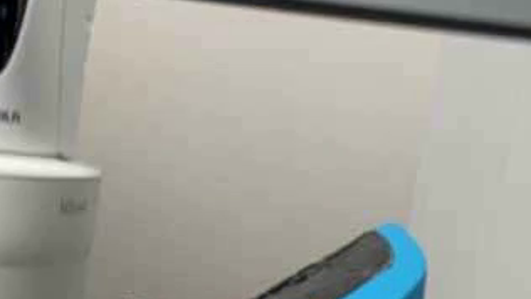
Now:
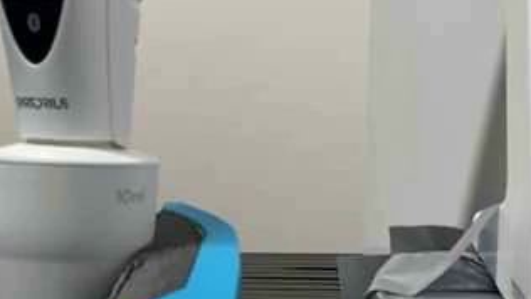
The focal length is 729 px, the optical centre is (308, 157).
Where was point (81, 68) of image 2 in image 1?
moved
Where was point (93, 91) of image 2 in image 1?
moved
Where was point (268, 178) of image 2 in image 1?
[303, 233]
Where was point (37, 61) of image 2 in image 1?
moved
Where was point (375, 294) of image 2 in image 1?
out of view
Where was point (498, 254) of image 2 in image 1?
out of view
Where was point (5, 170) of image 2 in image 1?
moved
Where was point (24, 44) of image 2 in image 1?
on the gripper
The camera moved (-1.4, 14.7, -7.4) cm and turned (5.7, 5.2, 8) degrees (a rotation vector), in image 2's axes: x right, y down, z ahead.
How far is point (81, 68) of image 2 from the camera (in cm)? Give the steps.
Same point in image 1: it moved, so can't triangulate
Depth by eye ~ 11.1 cm
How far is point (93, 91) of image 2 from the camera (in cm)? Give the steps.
Same point in image 1: it moved, so can't triangulate
Depth by eye ~ 11.2 cm
